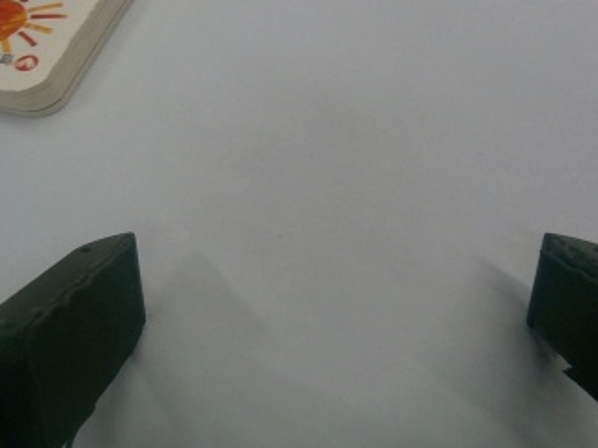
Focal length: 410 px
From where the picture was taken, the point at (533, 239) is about 10.6 centimeters away.
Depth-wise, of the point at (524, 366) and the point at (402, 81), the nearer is the point at (524, 366).
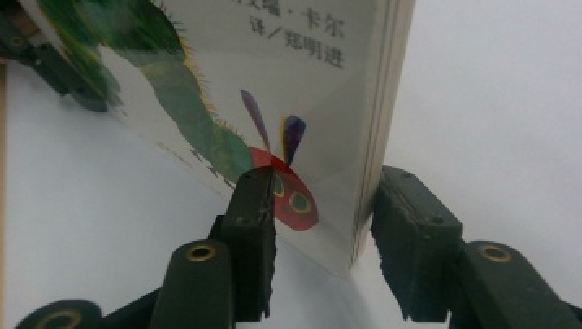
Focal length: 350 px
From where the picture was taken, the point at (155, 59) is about 10.4 centimeters away.
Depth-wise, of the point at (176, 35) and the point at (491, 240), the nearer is the point at (176, 35).
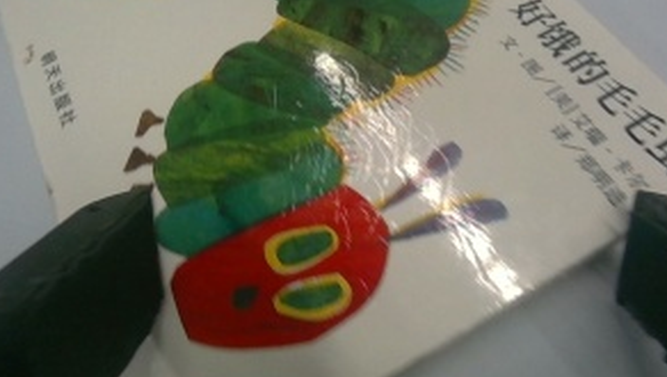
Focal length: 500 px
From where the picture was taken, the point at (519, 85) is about 9.5 centimeters away.
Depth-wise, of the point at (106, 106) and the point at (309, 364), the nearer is the point at (309, 364).
